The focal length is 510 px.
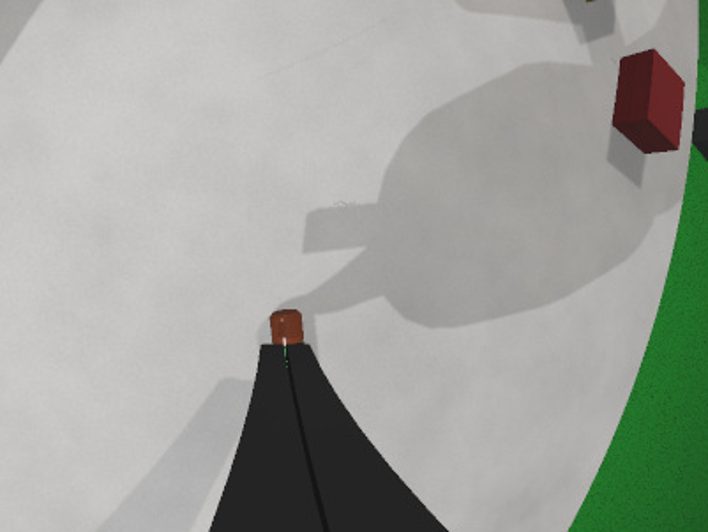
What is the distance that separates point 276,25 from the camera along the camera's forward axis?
13.8cm

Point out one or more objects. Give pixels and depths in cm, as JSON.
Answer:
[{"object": "block", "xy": [648, 103], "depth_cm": 18.6}]

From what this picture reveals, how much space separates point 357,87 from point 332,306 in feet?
0.222

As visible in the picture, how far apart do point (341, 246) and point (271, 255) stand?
0.022 metres

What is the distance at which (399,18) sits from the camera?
155mm

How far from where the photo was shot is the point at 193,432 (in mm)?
140

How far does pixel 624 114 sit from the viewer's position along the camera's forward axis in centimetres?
19.8

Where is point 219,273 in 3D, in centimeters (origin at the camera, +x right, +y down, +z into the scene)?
(-3.7, 0.2, 13.9)

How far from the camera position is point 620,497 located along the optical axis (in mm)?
1305

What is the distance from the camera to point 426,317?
16.9cm

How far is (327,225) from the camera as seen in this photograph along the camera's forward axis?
15.1 cm

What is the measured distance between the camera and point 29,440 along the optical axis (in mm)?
120

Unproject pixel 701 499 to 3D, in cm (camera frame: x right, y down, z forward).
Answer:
(144.8, 96.5, 161.9)
